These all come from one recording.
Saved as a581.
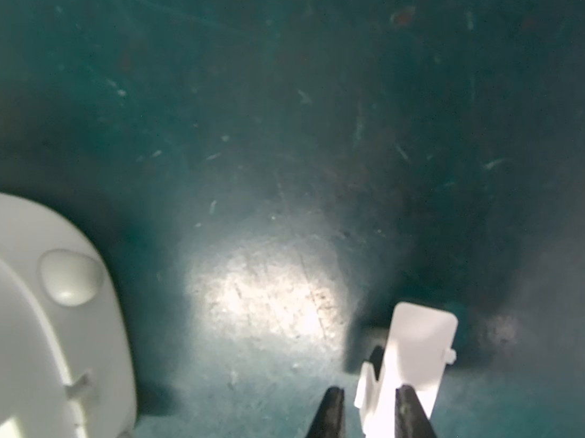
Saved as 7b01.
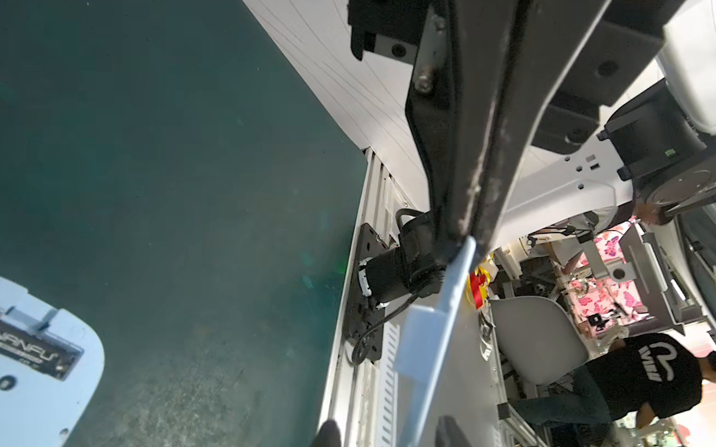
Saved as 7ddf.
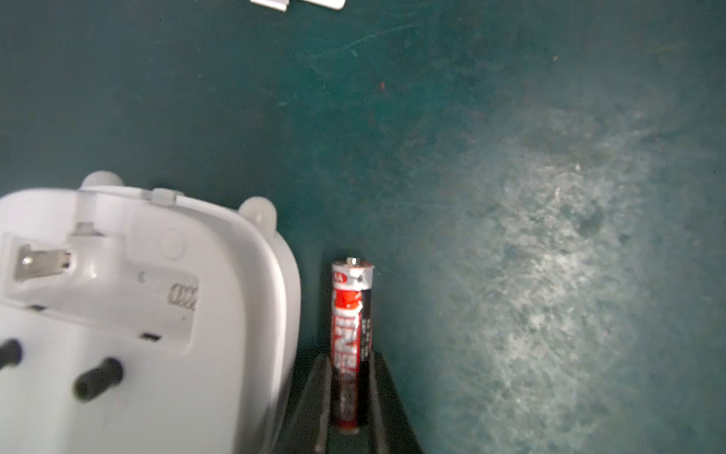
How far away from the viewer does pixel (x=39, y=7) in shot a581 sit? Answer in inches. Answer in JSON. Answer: {"estimate_in": 4.0}
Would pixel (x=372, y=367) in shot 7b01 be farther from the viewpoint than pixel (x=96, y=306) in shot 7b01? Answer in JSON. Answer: {"estimate": true}
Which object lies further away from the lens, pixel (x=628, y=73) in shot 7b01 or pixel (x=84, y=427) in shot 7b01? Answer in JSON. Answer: {"estimate": "pixel (x=84, y=427) in shot 7b01"}
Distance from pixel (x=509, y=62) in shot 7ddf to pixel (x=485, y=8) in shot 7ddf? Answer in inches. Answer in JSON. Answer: {"estimate_in": 0.8}
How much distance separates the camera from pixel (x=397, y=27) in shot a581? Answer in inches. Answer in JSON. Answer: {"estimate_in": 3.0}
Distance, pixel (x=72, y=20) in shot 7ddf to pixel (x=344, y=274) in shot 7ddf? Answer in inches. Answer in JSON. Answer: {"estimate_in": 5.9}
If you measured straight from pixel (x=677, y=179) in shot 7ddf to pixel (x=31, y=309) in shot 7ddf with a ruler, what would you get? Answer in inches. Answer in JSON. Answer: {"estimate_in": 7.3}
